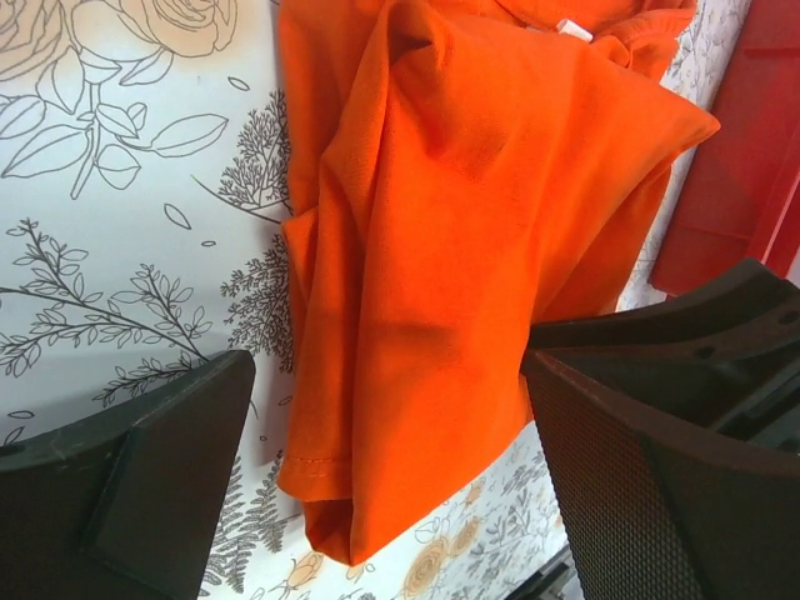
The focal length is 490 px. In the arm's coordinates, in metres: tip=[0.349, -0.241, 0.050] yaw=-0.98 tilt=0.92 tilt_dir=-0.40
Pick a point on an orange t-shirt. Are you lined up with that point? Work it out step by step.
Orange t-shirt: pixel (481, 156)
Where the gripper would land if lowered vertically: (385, 363)
Error right in the image ≈ 0.038 m
Error up in the image ≈ 0.057 m
Image right, in the arm's axes = (cos(yaw), sin(yaw)) = (cos(-0.98), sin(-0.98)) = (0.557, -0.830)
Image up, in the arm's axes = (-sin(yaw), cos(yaw)) = (0.830, 0.557)
Move = error right × image right + error up × image up = 0.038 × (0.557, -0.830) + 0.057 × (0.830, 0.557) = (0.068, 0.000) m
Target = tip + move = (0.349, -0.241) + (0.068, 0.000) = (0.417, -0.241) m
Distance to move = √(0.068² + 0.000²) = 0.068 m
Lined up (within 0.02 m)? 0.068 ≥ 0.02, so no
